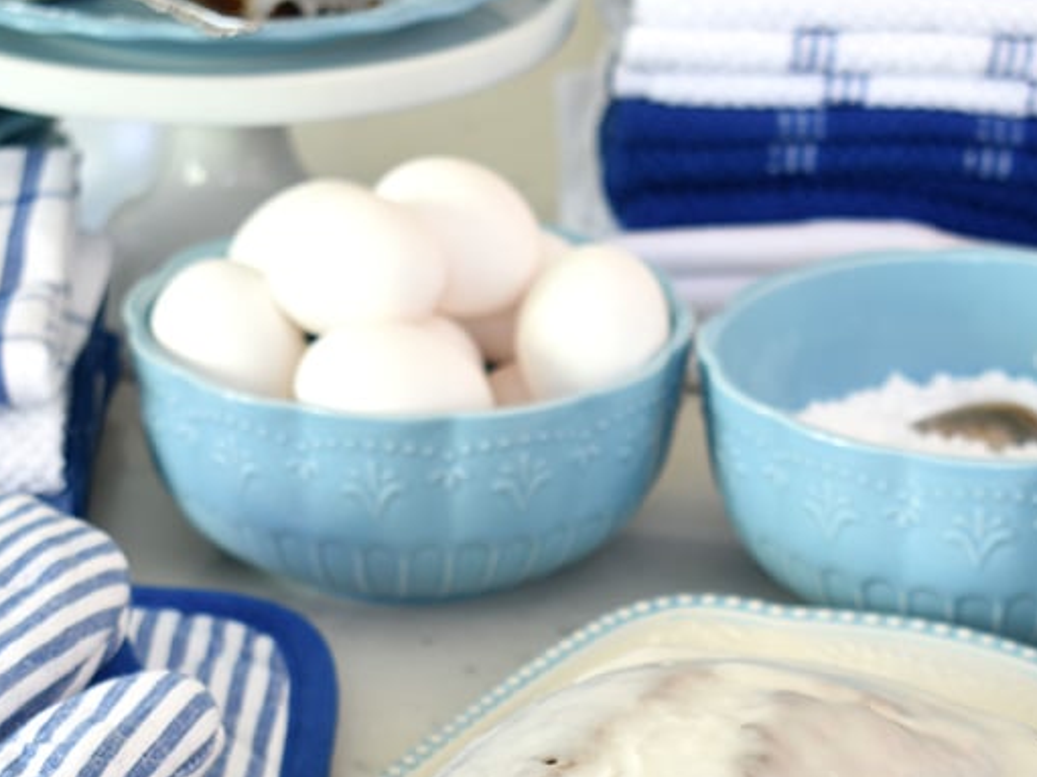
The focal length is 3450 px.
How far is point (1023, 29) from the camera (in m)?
1.04
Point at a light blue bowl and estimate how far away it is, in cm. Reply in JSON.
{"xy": [400, 475], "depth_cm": 91.8}
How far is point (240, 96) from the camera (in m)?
0.98
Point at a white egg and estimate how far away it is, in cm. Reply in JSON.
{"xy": [341, 254], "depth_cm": 92.4}
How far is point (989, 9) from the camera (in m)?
1.04
